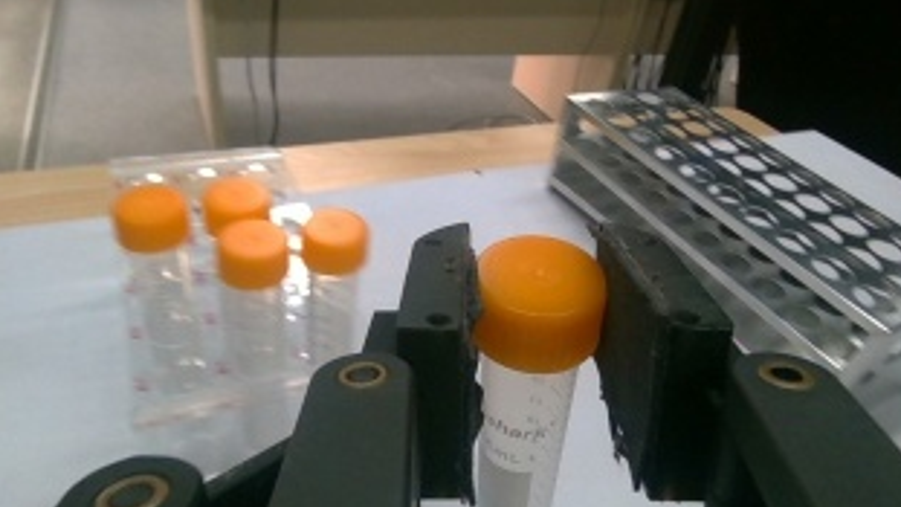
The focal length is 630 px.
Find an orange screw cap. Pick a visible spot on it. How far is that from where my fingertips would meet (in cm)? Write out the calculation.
Where the fingertips would meet: pixel (524, 280), depth ≈ 11.2 cm
Orange screw cap: pixel (334, 233), depth ≈ 18.6 cm
Forward = object depth - fingertip depth = 18.6 - 11.2 = 7.4 cm
Right of the fingertips ≈ -4.9 cm
Down from the fingertips ≈ -1.3 cm
Straight-line distance = √(forward² + right² + down²) = √(7.4² + (-4.9)² + (-1.3)²) = 9.0 cm
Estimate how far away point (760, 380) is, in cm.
7.0
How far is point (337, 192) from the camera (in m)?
0.43
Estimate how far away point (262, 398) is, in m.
0.20
